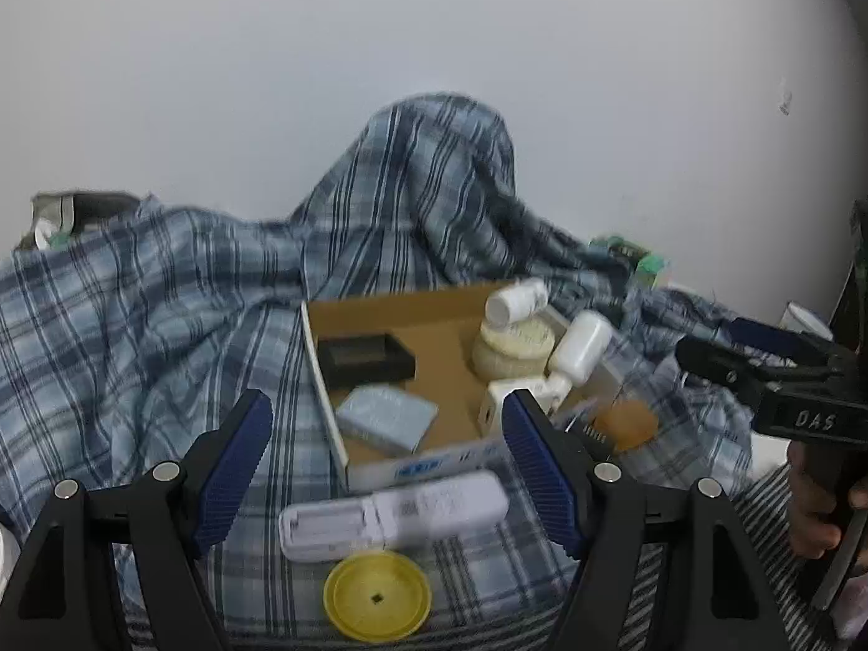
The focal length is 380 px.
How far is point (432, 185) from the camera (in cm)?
37.2
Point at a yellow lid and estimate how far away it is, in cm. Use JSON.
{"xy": [377, 595], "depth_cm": 16.1}
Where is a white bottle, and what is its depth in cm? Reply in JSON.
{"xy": [579, 345], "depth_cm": 28.7}
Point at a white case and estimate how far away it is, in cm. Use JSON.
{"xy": [395, 514], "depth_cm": 19.9}
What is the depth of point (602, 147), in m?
0.55
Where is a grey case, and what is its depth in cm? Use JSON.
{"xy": [386, 417], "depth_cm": 26.2}
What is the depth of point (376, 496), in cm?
20.9
